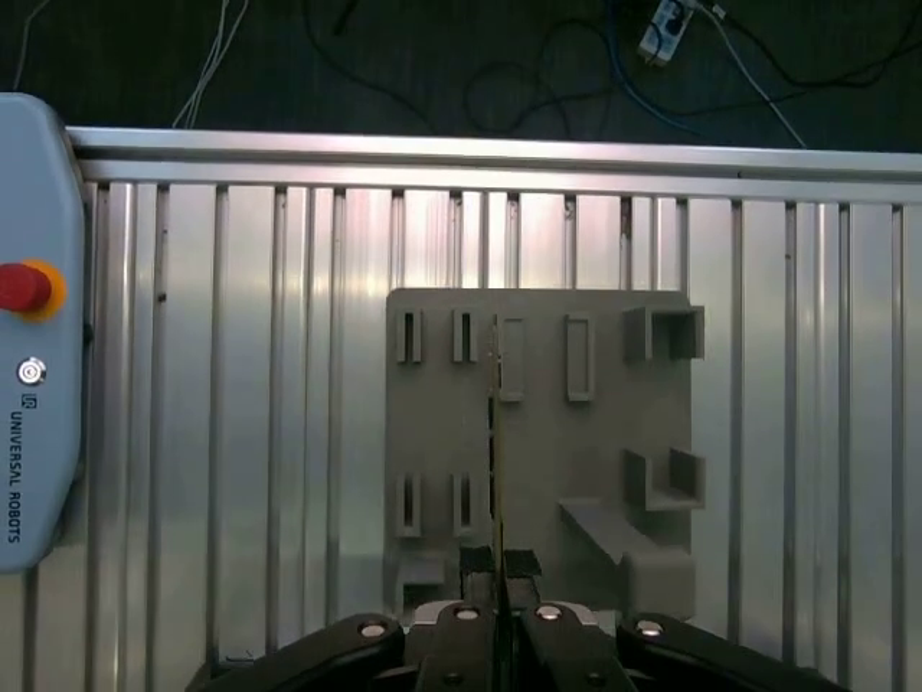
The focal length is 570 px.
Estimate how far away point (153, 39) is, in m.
1.207
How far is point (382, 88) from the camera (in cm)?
121.0
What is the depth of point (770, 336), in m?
0.399
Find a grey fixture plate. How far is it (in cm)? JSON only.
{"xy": [432, 418], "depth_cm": 38.1}
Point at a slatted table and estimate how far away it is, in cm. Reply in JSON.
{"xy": [260, 434], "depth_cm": 38.3}
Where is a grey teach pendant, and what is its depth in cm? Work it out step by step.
Position in the image: (29, 332)
Edges: (42, 101), (42, 557)
Size in pixels = 557 - 101 = 456 px
Actual size ≈ 28.3 cm
Depth = focal length * actual size / size in pixels = 570 * 28.3 / 456 = 35.4 cm
